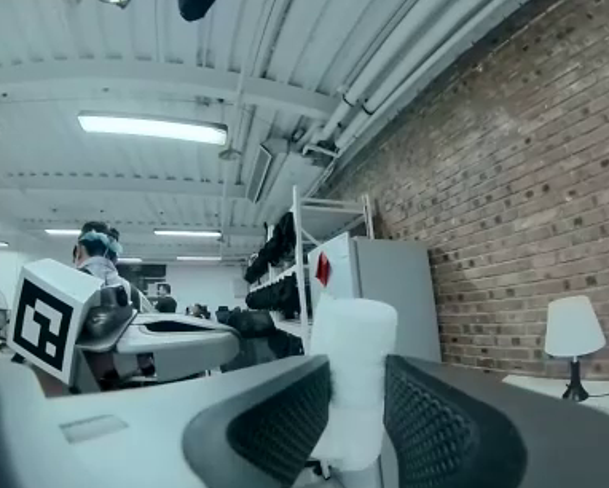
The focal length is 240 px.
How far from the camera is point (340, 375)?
0.105 m

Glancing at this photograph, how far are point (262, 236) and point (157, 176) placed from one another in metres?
1.962

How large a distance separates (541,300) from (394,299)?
0.665 metres

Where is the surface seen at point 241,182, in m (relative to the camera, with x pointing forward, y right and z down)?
(3.454, -0.921, -0.872)

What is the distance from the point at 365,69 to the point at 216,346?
60.87 inches

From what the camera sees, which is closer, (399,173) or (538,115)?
(538,115)

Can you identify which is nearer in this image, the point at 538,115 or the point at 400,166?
the point at 538,115

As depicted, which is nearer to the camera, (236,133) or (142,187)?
(236,133)

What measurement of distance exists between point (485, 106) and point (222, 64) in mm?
1770

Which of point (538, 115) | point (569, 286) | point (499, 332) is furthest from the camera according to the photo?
point (499, 332)

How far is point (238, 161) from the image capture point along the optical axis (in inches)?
114.41

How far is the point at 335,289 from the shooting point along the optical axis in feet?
3.775

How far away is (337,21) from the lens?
1.192 meters

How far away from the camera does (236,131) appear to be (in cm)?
231.7

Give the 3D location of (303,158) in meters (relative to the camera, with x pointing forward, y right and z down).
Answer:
(2.258, -0.025, -0.818)

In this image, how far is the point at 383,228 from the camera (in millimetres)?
1744

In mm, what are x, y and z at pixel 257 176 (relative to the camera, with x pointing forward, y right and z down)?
(2736, -550, -767)

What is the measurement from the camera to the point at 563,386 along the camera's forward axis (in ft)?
1.598

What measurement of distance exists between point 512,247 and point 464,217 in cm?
30.7

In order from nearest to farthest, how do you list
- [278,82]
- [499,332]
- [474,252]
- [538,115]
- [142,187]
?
[538,115]
[499,332]
[474,252]
[278,82]
[142,187]

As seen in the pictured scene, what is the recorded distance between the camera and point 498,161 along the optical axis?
85.0cm

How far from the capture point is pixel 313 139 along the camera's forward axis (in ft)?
6.534

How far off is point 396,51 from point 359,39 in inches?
18.06
